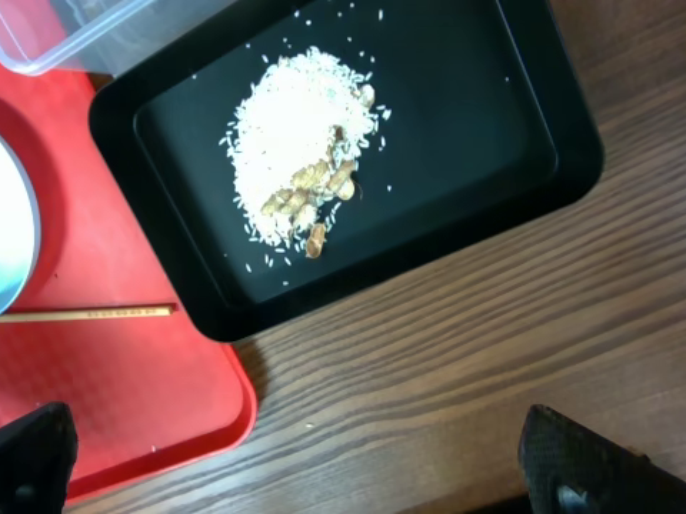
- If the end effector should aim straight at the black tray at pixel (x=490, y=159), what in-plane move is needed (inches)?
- Right 4.8 in and up 0.2 in
